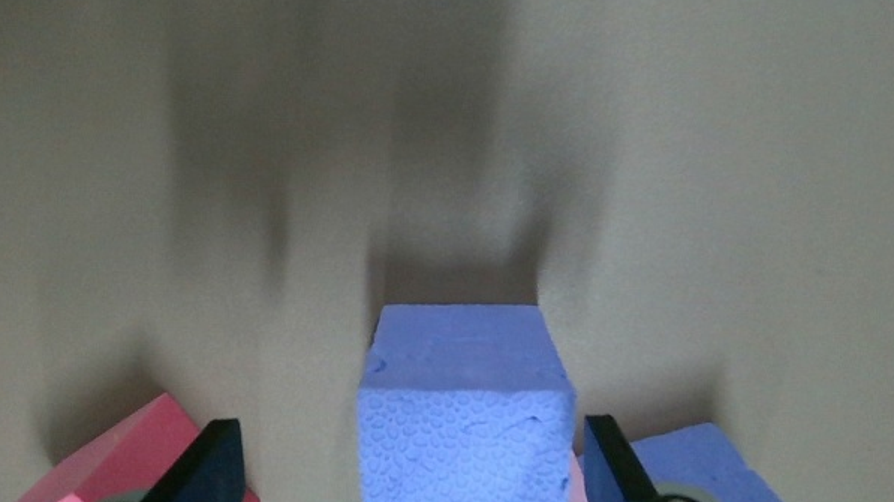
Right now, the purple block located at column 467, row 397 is 2 centimeters from the gripper tips.
